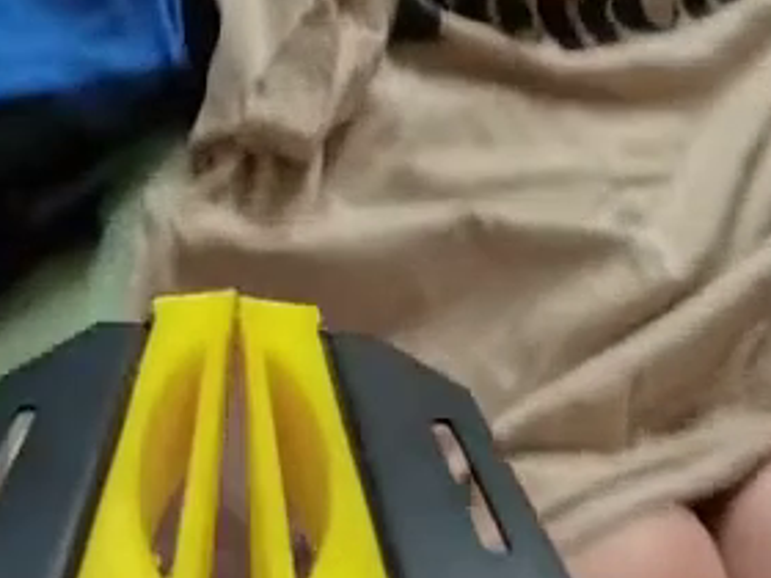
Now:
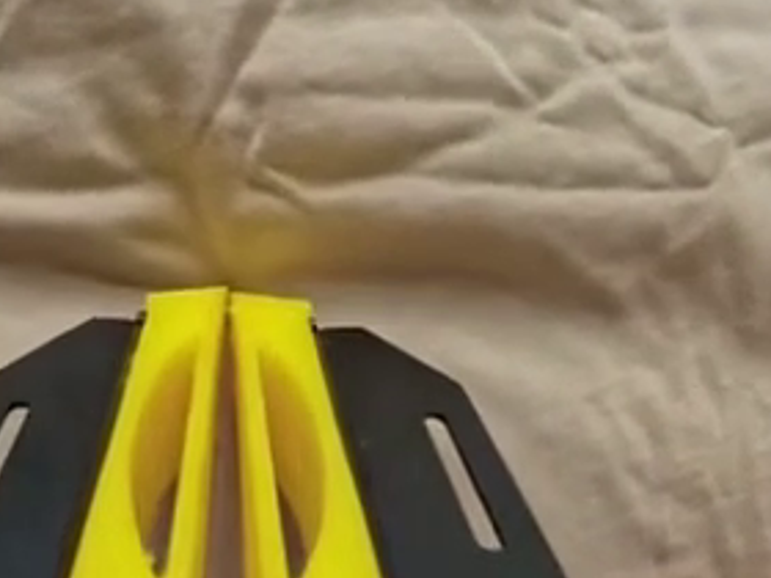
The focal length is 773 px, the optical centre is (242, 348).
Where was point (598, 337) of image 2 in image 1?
[581, 282]
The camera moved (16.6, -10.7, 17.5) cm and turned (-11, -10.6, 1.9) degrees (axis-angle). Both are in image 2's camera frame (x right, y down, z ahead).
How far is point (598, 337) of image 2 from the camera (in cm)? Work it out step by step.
Same point in image 1: (581, 282)
Lens distortion: too large to triangulate
Estimated depth ≈ 15.3 cm
